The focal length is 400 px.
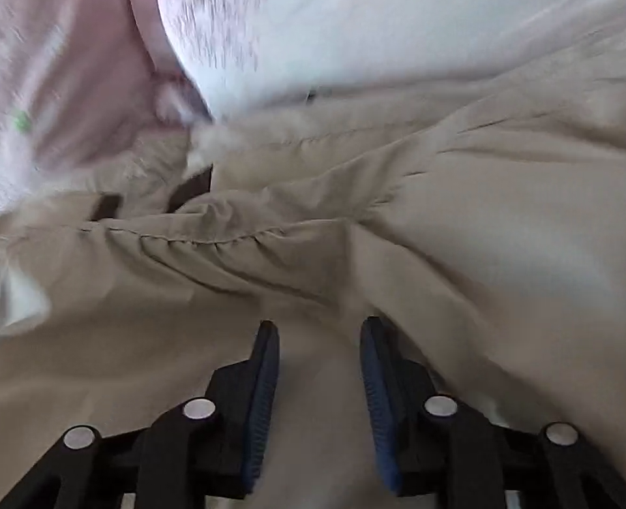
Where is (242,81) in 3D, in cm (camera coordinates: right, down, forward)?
(-5.3, -12.8, 27.7)

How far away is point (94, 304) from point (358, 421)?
0.370 feet

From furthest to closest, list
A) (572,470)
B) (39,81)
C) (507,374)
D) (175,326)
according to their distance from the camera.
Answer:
(39,81), (175,326), (507,374), (572,470)

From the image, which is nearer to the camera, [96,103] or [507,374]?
[507,374]

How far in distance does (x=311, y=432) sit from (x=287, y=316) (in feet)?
0.15

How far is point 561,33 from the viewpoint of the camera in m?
0.17

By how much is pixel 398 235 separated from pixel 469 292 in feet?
0.11

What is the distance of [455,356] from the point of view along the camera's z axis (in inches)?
4.31

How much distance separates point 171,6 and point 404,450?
1.055 ft

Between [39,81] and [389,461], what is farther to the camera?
[39,81]

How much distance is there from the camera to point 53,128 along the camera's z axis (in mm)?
303

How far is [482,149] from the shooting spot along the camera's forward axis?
131mm

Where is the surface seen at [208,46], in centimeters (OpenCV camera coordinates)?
(-7.9, -15.5, 26.5)

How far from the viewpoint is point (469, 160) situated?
0.433ft

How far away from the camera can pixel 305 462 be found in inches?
4.04

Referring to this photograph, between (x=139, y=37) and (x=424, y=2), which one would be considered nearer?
(x=424, y=2)

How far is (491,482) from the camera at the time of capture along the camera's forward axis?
5.5cm

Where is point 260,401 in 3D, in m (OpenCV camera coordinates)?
(-0.012, 0.034, 0.088)

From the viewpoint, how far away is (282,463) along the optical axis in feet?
0.33

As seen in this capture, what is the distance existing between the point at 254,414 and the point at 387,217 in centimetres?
8.8

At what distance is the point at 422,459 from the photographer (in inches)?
2.63

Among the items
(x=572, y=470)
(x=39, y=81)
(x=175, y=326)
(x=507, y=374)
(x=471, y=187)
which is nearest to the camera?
(x=572, y=470)

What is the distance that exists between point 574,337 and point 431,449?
0.180ft
